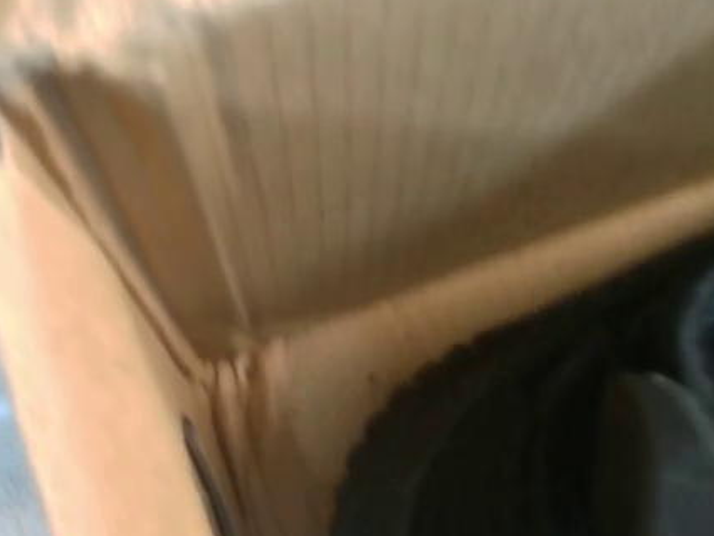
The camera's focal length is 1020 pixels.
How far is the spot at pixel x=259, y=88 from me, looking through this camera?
0.118m
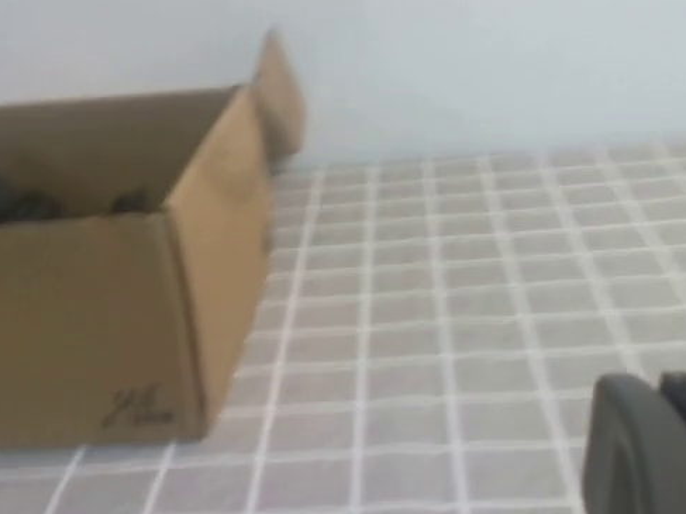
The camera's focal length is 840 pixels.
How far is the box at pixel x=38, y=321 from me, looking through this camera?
0.406m
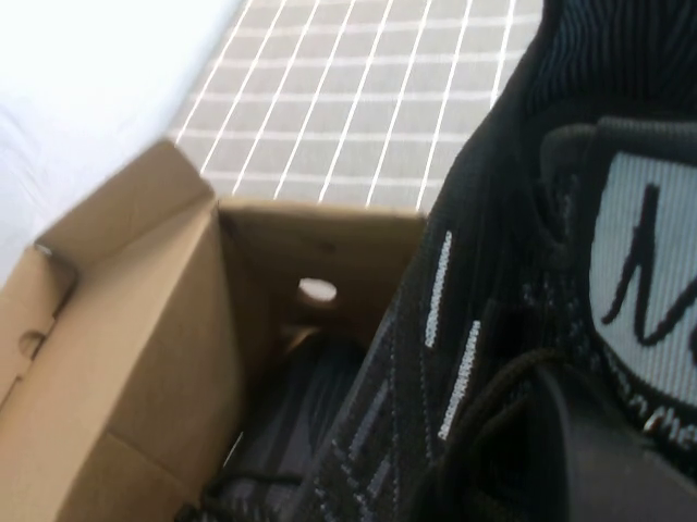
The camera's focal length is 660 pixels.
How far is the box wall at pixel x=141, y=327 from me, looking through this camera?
0.329m
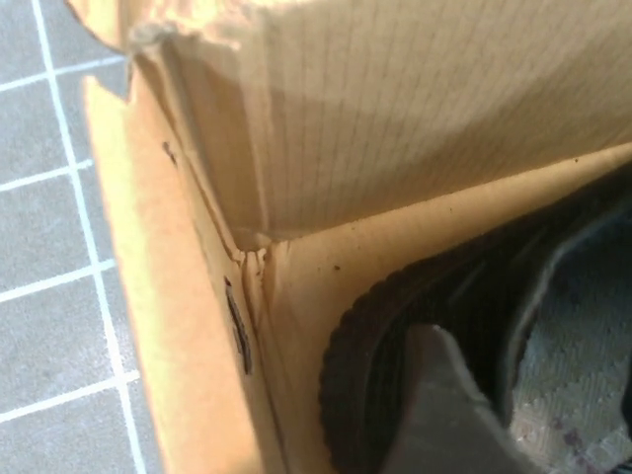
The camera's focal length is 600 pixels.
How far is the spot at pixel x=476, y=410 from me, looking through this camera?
0.069m
